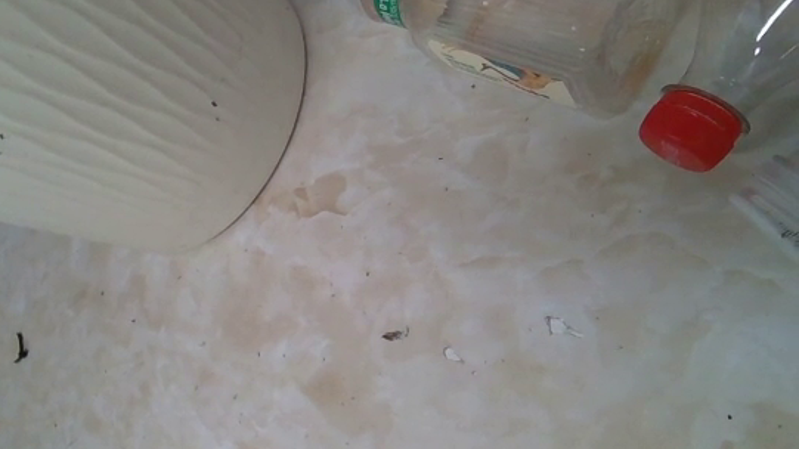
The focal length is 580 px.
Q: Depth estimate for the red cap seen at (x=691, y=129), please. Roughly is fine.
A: 20 centimetres or so.
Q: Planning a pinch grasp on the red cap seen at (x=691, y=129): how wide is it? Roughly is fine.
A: My estimate is 3 centimetres.
